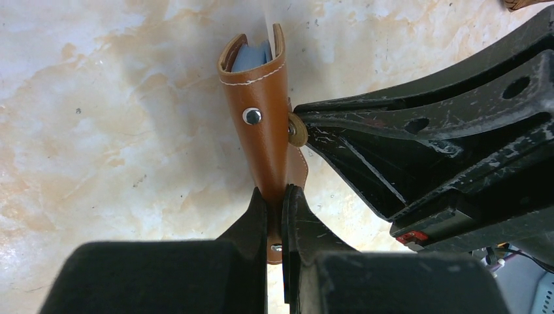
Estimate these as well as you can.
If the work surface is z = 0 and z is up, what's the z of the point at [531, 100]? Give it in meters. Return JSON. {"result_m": 0.129}
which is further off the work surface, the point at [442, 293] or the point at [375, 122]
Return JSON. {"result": "point at [442, 293]"}
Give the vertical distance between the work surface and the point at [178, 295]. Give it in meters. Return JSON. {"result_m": 0.135}
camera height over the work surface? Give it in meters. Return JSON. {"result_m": 0.161}
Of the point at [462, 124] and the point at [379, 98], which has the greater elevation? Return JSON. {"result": "point at [462, 124]"}
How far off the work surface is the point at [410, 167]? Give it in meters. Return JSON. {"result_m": 0.080}
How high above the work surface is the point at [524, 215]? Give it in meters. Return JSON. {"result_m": 0.132}
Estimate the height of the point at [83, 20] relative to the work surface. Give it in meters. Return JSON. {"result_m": 0.000}
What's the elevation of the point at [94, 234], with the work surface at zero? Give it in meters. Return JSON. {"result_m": 0.000}
